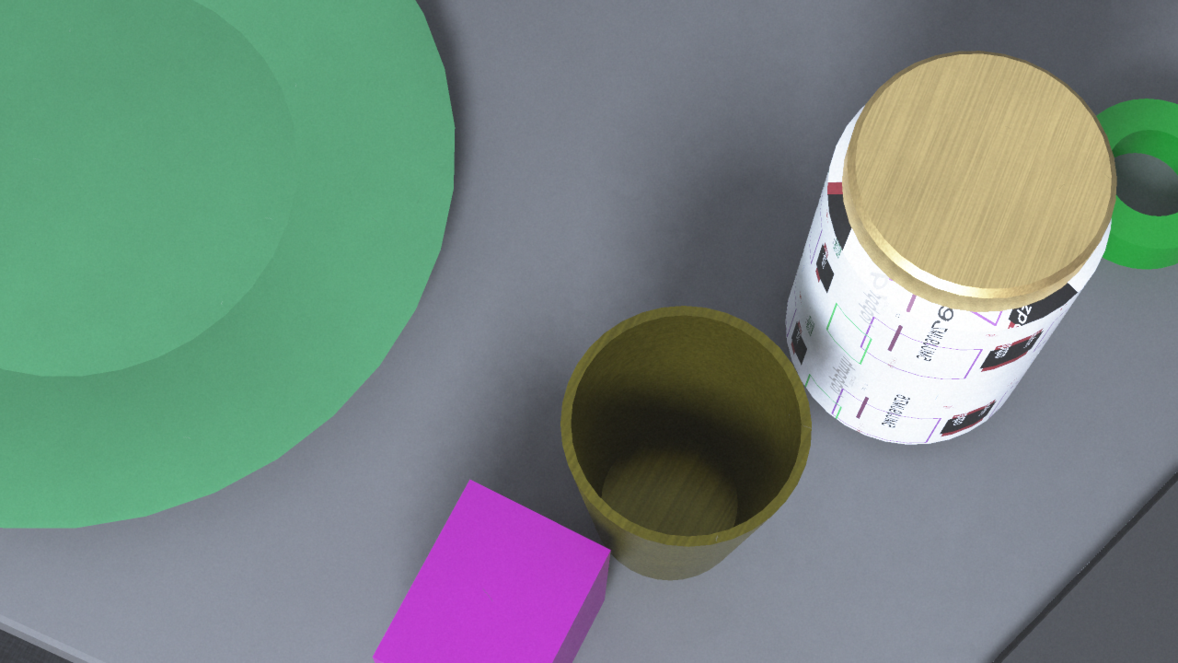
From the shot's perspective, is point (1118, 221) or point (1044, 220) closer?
point (1044, 220)

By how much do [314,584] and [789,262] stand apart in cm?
19.3

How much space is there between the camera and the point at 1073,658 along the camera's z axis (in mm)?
662

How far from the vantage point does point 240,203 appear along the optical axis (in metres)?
0.713

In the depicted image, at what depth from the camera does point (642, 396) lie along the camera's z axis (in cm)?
65.6

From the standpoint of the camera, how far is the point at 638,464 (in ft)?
2.246

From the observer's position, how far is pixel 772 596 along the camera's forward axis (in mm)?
675

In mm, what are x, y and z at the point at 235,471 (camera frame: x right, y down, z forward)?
(-114, 45, 669)

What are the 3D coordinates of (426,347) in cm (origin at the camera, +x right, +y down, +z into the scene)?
(-5.5, 0.5, 70.1)

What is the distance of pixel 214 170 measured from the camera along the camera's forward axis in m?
0.717

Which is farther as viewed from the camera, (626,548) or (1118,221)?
(1118,221)

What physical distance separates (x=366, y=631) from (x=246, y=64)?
0.205 metres

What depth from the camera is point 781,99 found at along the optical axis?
0.735m

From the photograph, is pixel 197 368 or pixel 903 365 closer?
pixel 903 365

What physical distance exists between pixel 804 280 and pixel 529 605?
0.135 m

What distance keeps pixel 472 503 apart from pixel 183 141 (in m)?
0.190

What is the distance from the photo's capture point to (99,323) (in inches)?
27.46

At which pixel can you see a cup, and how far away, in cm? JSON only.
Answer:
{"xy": [684, 436], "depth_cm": 68.7}
